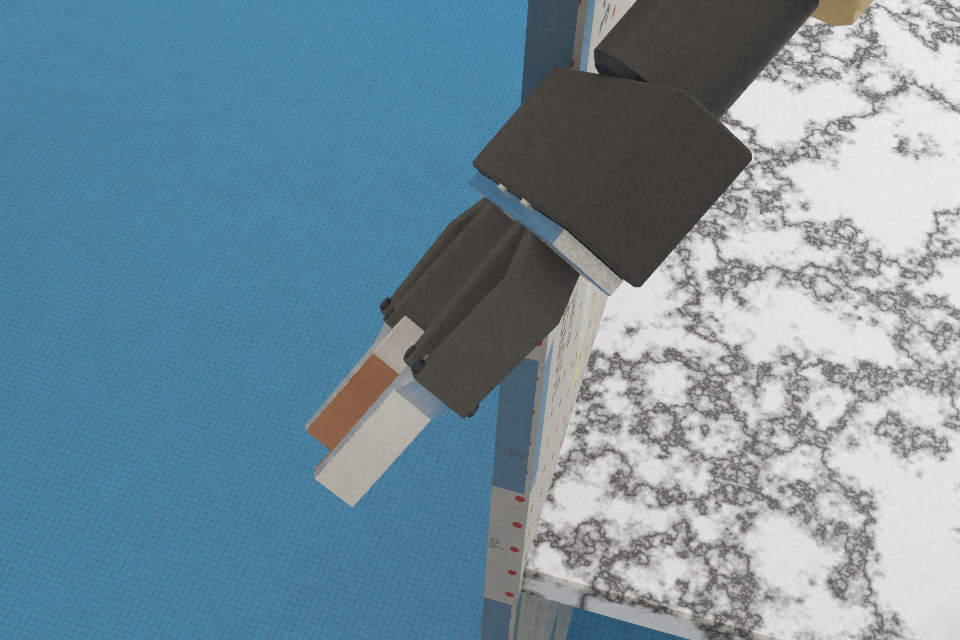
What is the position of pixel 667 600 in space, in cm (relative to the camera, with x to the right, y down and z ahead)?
(10.6, 15.9, 77.0)

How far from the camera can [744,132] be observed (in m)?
1.010

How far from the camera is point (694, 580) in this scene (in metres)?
0.778

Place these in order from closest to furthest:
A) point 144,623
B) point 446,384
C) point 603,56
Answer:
1. point 446,384
2. point 603,56
3. point 144,623

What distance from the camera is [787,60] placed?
3.483 feet

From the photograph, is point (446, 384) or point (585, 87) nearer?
point (446, 384)

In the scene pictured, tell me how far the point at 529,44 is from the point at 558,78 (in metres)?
0.026

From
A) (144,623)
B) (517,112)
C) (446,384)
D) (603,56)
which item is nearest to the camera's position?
(446,384)

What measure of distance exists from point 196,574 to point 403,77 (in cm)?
98.5

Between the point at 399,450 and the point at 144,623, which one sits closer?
the point at 399,450

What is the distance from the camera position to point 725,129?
1.114 ft

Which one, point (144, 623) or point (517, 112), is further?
point (144, 623)

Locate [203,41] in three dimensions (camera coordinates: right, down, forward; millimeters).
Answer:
(-486, -489, 2391)

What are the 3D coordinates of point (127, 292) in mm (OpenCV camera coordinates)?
(-527, -41, 2034)

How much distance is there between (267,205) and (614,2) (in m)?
1.675

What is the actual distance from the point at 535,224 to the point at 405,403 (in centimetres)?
6.3

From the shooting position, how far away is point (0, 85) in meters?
2.305

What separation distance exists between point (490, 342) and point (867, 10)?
2.761 ft

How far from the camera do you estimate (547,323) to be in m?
0.363

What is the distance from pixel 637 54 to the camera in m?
0.388

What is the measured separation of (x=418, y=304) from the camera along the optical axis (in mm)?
431

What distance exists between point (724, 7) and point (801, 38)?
73.1 cm

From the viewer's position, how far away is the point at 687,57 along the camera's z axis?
1.265 ft
